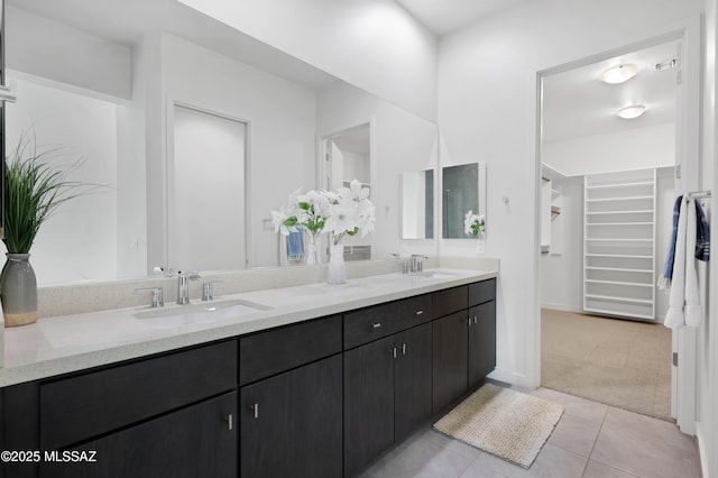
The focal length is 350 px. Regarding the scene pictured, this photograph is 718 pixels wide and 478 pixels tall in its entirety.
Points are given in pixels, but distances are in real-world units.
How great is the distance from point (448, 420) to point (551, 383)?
1.08 metres

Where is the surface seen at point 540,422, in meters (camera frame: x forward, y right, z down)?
(2.10, 1.08, 1.09)

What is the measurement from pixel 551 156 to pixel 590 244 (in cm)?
149

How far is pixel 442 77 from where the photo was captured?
3.09 m

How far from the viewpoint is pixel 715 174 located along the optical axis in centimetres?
132

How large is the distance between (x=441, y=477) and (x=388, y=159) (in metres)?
1.98

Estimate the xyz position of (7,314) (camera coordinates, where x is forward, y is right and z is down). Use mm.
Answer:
(996, -990, 213)

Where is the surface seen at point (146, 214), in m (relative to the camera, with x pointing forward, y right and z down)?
(1.43, -0.86, -0.10)

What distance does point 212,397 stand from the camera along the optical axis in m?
1.05

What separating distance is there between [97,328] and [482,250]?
249 centimetres

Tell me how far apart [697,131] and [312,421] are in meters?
2.49

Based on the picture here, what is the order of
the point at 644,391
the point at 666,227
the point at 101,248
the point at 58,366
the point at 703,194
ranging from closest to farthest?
the point at 58,366
the point at 101,248
the point at 703,194
the point at 644,391
the point at 666,227

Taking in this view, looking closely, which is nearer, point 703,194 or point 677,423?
point 703,194

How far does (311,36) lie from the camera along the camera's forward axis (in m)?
2.04

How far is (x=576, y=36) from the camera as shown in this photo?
2.42 metres

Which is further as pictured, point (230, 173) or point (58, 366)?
point (230, 173)

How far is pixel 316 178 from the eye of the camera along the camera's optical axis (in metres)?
2.09

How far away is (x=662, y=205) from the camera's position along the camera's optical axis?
187 inches

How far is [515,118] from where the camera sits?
8.65 feet

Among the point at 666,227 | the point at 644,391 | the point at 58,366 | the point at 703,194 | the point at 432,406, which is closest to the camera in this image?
the point at 58,366

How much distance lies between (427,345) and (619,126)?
481 cm

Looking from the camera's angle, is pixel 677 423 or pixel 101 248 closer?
pixel 101 248

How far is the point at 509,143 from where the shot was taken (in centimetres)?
266
